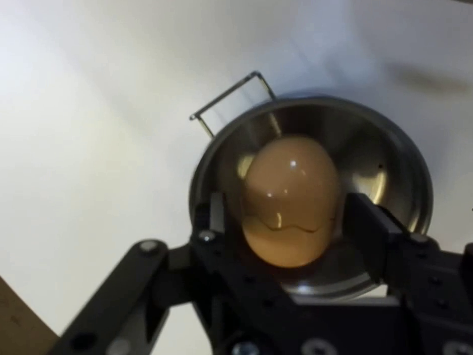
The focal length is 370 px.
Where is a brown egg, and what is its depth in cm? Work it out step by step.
Pixel: (290, 201)
Edge pixels: (284, 267), (296, 136)
Apparent span = √((296 - 284)² + (267 - 136)²) = 132 px
Actual span ≈ 6.0 cm
Depth = focal length · actual span / apparent span = 370 · 6.0 / 132 = 16.8 cm
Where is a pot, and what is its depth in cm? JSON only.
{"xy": [380, 163], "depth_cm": 18.1}
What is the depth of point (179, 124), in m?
0.200
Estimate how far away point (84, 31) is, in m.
0.187
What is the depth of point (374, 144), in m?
0.177
